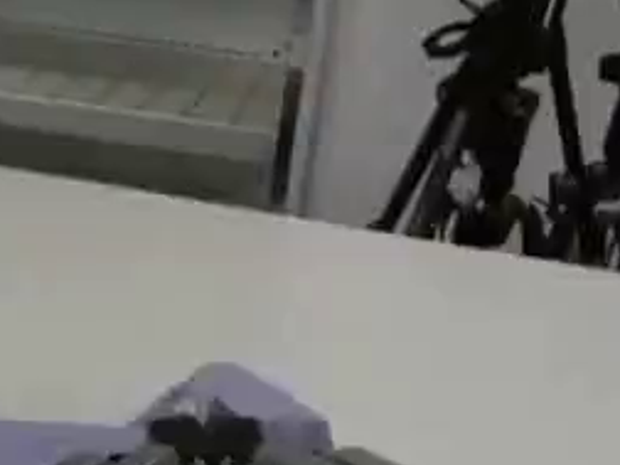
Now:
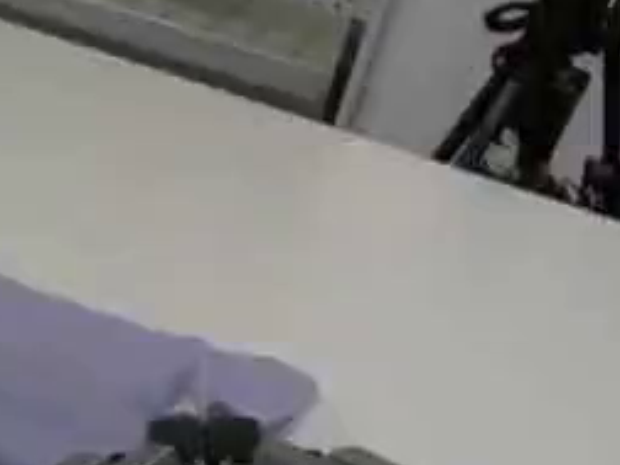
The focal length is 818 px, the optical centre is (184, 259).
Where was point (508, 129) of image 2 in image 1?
[466, 150]
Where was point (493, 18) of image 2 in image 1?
[431, 44]
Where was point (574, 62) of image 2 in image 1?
[520, 84]
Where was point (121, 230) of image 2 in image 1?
[55, 403]
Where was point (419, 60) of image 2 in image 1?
[366, 95]
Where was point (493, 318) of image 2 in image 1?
[477, 431]
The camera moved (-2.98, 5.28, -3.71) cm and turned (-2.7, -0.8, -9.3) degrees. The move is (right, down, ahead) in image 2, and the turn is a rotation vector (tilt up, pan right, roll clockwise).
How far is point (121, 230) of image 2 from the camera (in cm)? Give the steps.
Match in image 1: (55, 403)
Lens distortion: small
Without the rotation = (55, 403) rotated by (2.7, 0.8, 9.3) degrees = (49, 342)
Parallax in y = 342 - 230 = 112 px
Pixels from centre = 342 - 259 = 83 px
Depth = (focal length · move down - pixels from centre · move ahead) / parallax = (818 · 5.28 - 83 · (-3.71)) / 112 = (4319.04 - (-307.93)) / 112 = 4626.97 / 112 = 41.3 cm
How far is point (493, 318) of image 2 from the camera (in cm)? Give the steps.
Match in image 1: (477, 431)
Lens distortion: small
Without the rotation = (477, 431) rotated by (2.7, 0.8, 9.3) degrees = (458, 438)
Parallax in y = 438 - 318 = 120 px
Pixels from centre = 438 - 259 = 179 px
Depth = (focal length · move down - pixels from centre · move ahead) / parallax = (818 · 5.28 - 179 · (-3.71)) / 120 = (4319.04 - (-664.09)) / 120 = 4983.13 / 120 = 41.5 cm
